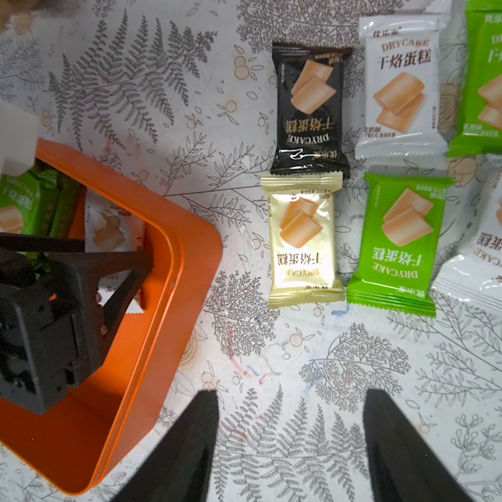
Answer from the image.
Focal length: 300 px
**Question:** which one closer to gripper, the glossy cream packet at pixel column 305, row 281 or the orange storage box at pixel column 75, row 442?
**Answer:** the glossy cream packet

**Question:** which one closer to gripper, the black packet at pixel column 308, row 133 or the green packet at pixel column 390, row 281?
**Answer:** the green packet

